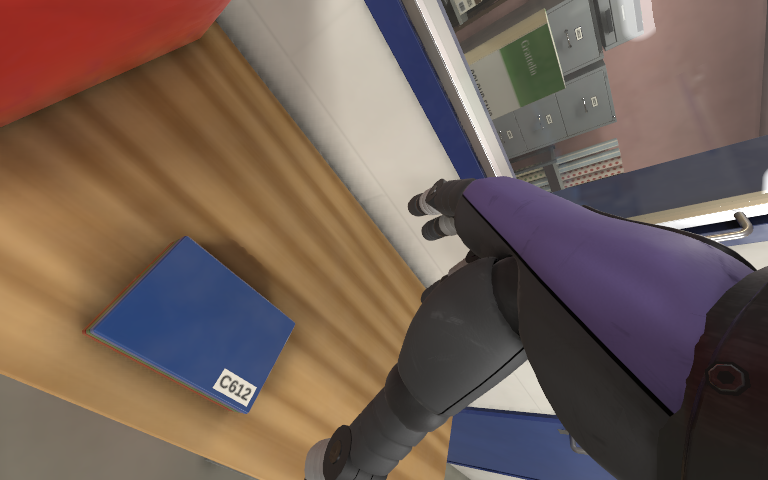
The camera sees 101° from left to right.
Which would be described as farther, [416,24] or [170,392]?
[416,24]

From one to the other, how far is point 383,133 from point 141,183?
0.308 m

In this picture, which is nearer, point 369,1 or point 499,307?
point 499,307

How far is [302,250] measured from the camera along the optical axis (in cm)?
44.2

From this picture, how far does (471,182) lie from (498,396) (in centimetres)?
111.5

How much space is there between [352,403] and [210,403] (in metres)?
0.206

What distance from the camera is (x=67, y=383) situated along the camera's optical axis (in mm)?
238

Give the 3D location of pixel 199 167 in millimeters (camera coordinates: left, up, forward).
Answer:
(204, 80, 351)

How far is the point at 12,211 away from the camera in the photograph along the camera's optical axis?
234 millimetres

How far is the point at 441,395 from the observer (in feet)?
0.285

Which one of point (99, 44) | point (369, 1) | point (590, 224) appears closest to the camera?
point (590, 224)

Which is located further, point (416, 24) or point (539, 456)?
point (539, 456)

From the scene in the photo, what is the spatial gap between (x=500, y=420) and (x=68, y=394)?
50.11 inches

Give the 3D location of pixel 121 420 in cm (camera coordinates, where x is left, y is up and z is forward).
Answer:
(21.2, -14.6, 25.7)

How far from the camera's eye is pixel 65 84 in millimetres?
246

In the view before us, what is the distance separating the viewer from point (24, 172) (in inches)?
9.56

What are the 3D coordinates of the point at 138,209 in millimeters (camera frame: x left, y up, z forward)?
(229, 28, 297)

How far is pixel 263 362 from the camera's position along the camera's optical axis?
0.325m

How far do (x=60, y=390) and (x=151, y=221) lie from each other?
0.147 m

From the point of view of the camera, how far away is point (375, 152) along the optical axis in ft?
1.659

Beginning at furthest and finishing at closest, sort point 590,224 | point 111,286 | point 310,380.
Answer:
1. point 310,380
2. point 111,286
3. point 590,224

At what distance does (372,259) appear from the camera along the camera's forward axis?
56.4 centimetres

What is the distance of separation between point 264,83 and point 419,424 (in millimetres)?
486
